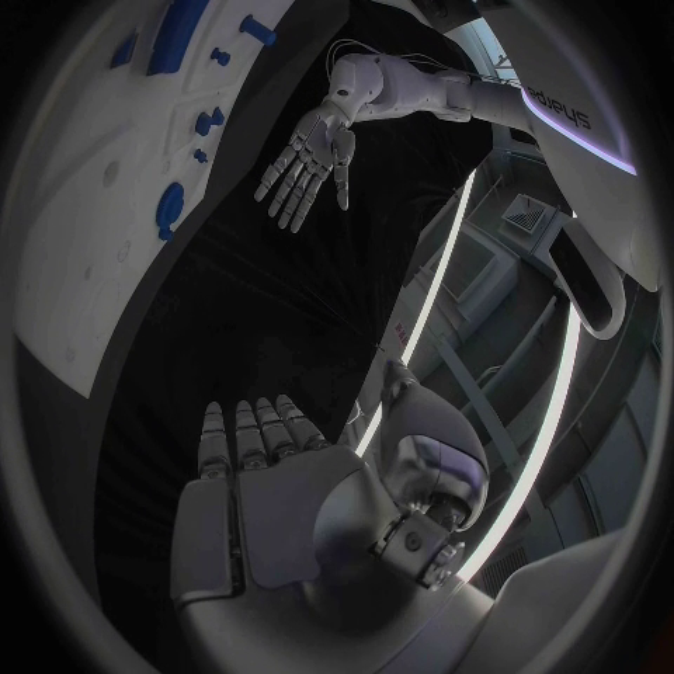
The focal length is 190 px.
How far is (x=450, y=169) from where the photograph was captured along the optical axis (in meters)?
1.083

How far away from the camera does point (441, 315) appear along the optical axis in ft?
7.158

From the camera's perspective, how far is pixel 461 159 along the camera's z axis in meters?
0.998

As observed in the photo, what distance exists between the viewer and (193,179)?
225mm

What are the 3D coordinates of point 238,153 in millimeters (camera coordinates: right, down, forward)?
(-246, -384, 372)

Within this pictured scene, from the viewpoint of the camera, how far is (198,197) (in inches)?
11.60

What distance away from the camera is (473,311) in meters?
1.912

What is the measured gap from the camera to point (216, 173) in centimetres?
32.2

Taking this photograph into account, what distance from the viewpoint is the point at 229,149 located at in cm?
30.7

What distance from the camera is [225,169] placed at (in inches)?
14.01
